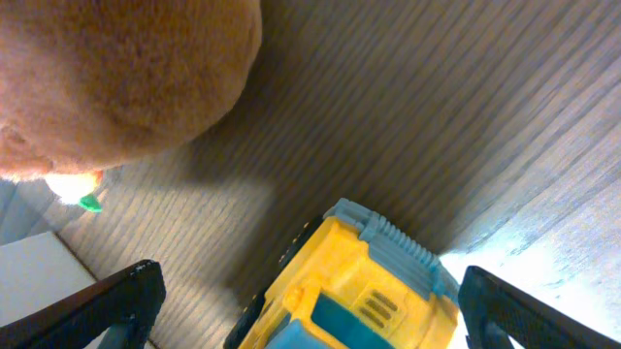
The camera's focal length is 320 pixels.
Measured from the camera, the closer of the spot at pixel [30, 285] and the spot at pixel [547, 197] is the spot at pixel [547, 197].
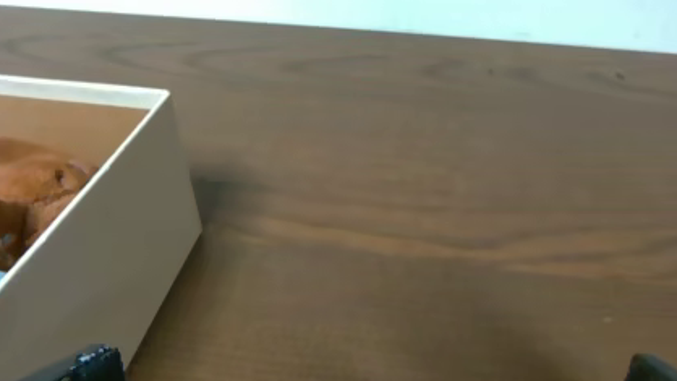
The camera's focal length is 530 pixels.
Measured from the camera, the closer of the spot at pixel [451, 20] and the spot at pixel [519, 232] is the spot at pixel [519, 232].
